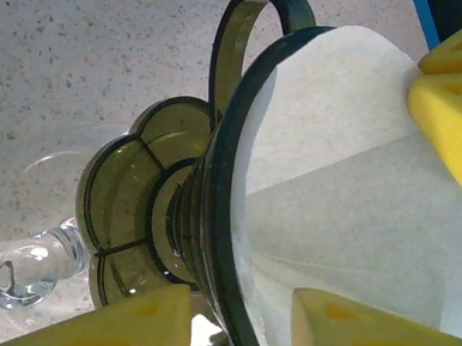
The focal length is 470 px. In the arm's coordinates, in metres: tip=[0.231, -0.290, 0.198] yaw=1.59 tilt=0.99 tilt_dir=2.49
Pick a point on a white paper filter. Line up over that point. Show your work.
White paper filter: at (350, 207)
Where the gripper would land: (240, 311)
Gap right in the picture ≈ 0.056 m
Gap up in the picture ≈ 0.026 m
Picture right, in the arm's axes = (cos(yaw), sin(yaw)) = (cos(1.59), sin(1.59)) = (-0.019, 1.000)
Picture up, in the arm's axes = (-sin(yaw), cos(yaw)) = (-1.000, -0.019)
Move = gap right × picture right + gap up × picture up = 0.056 × (-0.019, 1.000) + 0.026 × (-1.000, -0.019) = (-0.027, 0.056) m
Goal = tip + move = (0.231, -0.290) + (-0.027, 0.056) = (0.204, -0.234) m
Length of the move = √((-0.027)² + 0.056²) = 0.062 m
Lined up before moving (within 0.02 m)? 0.062 ≥ 0.02, so no
